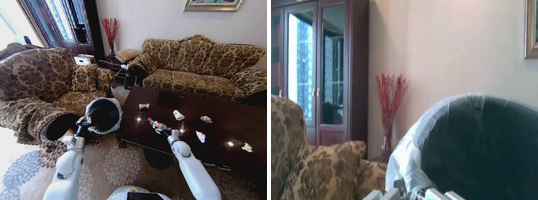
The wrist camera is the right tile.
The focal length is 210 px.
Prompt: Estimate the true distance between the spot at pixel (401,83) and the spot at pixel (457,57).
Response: ~68 centimeters

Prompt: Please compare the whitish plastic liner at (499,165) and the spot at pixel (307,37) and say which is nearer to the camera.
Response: the whitish plastic liner at (499,165)

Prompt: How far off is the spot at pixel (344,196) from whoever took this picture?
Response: ~97 centimeters

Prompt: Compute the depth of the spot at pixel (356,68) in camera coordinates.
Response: ~240 centimeters

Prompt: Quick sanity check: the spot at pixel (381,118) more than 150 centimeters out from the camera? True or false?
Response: true

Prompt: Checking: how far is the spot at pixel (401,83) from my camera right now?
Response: ~247 centimeters

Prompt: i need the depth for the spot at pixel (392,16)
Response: ~263 centimeters

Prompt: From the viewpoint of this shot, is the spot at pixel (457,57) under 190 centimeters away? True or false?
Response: false

